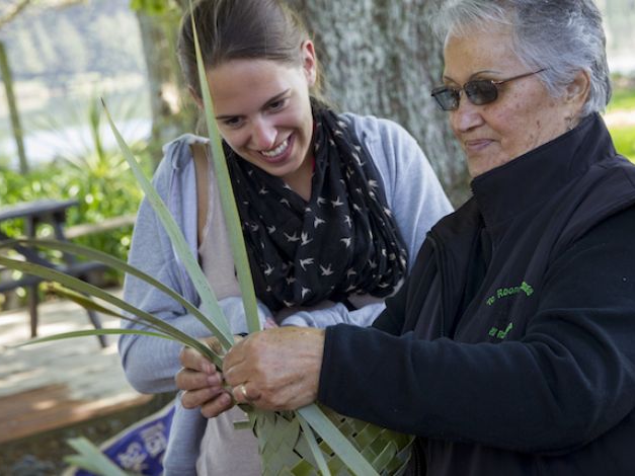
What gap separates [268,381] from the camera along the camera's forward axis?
1.59m

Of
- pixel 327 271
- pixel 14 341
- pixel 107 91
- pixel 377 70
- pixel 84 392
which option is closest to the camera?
pixel 327 271

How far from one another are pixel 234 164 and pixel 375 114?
116 centimetres

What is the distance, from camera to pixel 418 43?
3.46m

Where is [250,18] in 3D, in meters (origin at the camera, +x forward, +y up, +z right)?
(2.21, 0.41, -0.12)

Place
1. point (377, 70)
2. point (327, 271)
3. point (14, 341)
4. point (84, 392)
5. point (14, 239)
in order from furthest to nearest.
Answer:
point (14, 341), point (84, 392), point (377, 70), point (327, 271), point (14, 239)

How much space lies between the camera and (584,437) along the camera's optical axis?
153 centimetres

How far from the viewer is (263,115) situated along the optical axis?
218 centimetres

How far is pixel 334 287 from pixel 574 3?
2.53ft

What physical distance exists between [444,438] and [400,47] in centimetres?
204

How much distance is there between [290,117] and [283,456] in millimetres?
734

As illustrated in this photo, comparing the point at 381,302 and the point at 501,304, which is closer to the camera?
the point at 501,304

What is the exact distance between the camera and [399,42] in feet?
11.3

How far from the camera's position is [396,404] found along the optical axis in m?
1.57

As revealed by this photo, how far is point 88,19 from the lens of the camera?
15778mm

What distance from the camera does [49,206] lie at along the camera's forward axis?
7507 mm

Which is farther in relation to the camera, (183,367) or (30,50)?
(30,50)

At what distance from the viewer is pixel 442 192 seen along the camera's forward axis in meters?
2.43

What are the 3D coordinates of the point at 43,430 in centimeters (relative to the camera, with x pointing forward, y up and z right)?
(556, -89, -127)

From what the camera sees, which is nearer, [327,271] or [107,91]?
[327,271]

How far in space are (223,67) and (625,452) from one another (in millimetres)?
1020

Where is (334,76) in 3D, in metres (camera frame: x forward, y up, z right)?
(3.34, 0.45, 0.05)

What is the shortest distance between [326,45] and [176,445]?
143 centimetres
